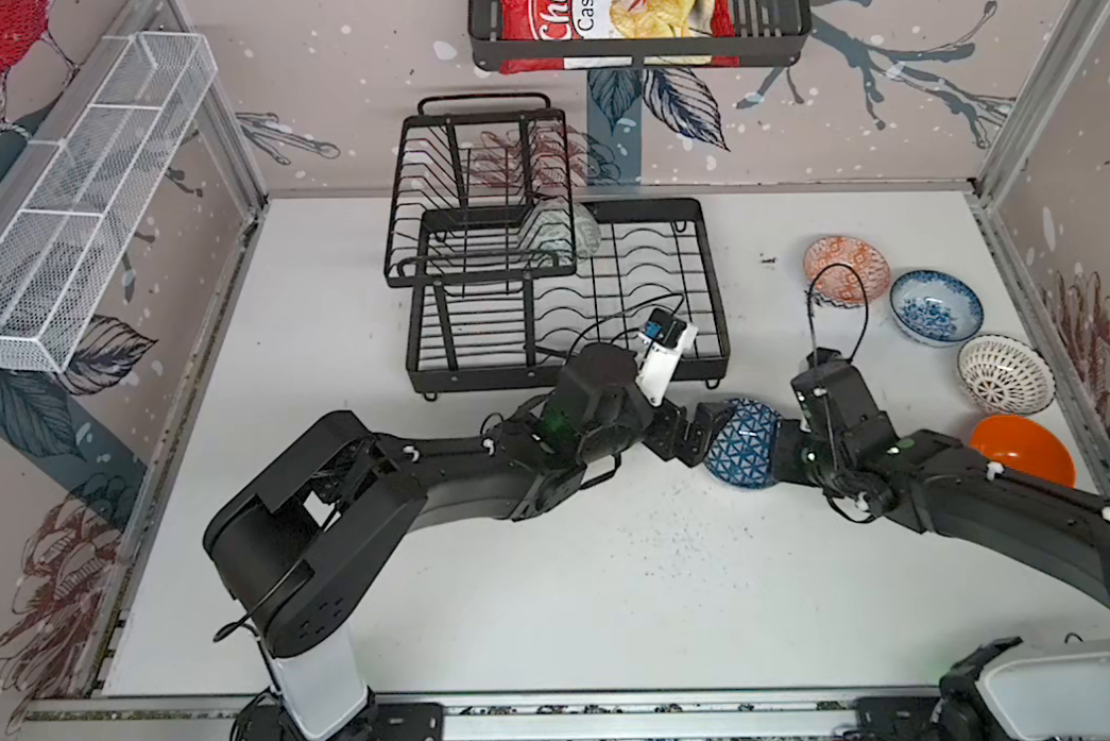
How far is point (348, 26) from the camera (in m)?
1.077
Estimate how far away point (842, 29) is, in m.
1.090
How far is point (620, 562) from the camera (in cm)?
86.5
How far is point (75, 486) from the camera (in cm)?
86.1
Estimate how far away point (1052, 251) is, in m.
1.133
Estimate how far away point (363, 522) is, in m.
0.473
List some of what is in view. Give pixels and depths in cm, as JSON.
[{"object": "blue floral ceramic bowl", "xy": [935, 304], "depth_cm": 107.7}]
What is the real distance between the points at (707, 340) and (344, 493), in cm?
61.3
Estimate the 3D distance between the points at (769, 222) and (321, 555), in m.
0.911
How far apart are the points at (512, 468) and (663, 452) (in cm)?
22.1
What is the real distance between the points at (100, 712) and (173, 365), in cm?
44.3
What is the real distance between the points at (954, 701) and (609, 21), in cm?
75.8
